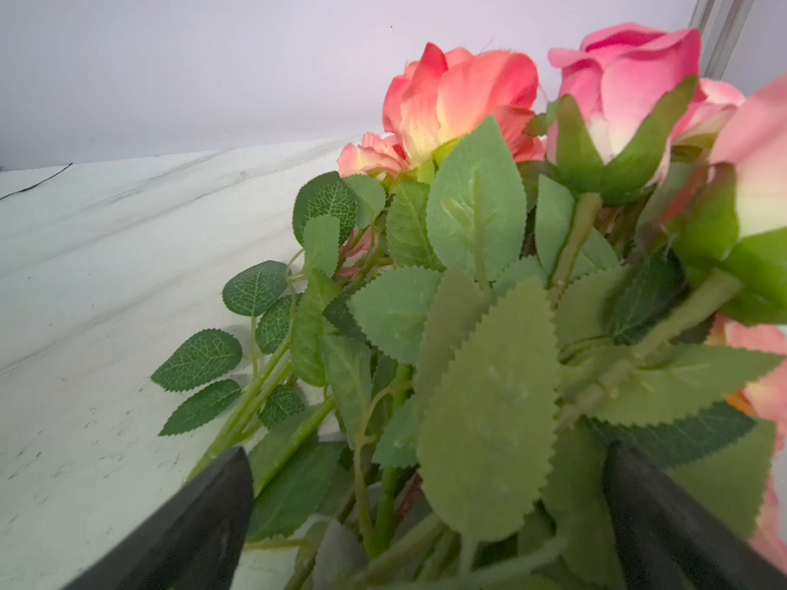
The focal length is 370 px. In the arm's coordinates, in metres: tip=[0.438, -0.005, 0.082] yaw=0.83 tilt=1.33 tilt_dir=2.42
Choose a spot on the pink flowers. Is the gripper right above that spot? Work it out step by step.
Pink flowers: pixel (626, 82)
Spot straight below the gripper: (432, 545)
Error right in the picture ≈ 0.067 m
Error up in the picture ≈ 0.084 m
Picture right, in the arm's axes = (cos(yaw), sin(yaw)) = (cos(0.83), sin(0.83)) = (0.675, 0.738)
Picture up, in the arm's axes = (-sin(yaw), cos(yaw)) = (-0.738, 0.675)
Move = error right × picture right + error up × picture up = 0.067 × (0.675, 0.738) + 0.084 × (-0.738, 0.675) = (-0.017, 0.106) m
Target = tip + move = (0.438, -0.005) + (-0.017, 0.106) = (0.421, 0.101) m
Distance to move = √((-0.017)² + 0.106²) = 0.107 m
Lined up (within 0.02 m)? 0.107 ≥ 0.02, so no
